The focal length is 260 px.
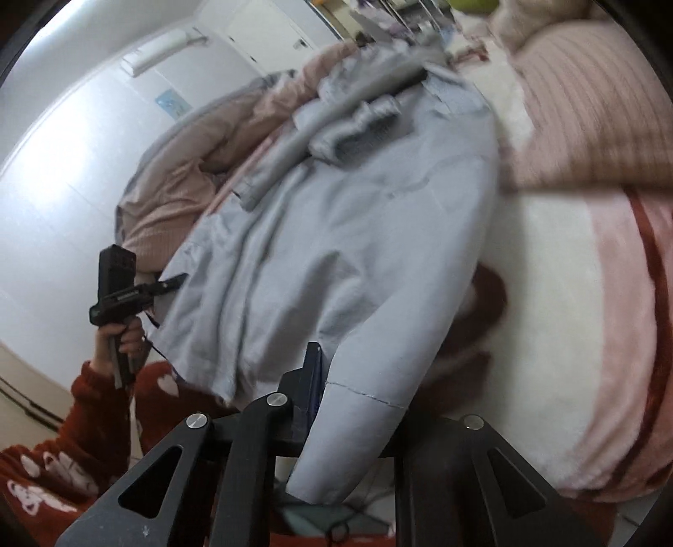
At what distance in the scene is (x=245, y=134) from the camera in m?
0.754

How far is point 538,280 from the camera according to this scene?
92 mm

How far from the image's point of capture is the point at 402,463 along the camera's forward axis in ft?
0.186

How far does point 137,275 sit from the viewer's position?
0.579 metres

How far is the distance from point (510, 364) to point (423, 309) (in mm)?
56

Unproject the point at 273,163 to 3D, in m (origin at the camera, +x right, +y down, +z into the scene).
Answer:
(-0.072, -0.155, 0.296)

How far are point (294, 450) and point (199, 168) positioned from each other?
0.911 meters

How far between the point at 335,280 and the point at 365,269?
0.072ft

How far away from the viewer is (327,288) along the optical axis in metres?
0.155

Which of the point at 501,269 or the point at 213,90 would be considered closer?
the point at 501,269

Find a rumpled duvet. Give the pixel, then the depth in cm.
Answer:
[176,177], 61.1 cm

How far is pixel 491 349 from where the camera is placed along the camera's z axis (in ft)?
0.312

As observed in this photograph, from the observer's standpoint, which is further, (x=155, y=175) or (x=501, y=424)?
(x=155, y=175)

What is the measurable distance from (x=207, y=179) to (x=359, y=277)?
76.7 cm

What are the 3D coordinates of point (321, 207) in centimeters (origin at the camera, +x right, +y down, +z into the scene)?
(-0.8, -6.7, 21.3)

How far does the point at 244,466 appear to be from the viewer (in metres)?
0.052

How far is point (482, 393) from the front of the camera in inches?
3.48

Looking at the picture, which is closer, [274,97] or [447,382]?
[447,382]

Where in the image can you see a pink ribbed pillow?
(589, 118)
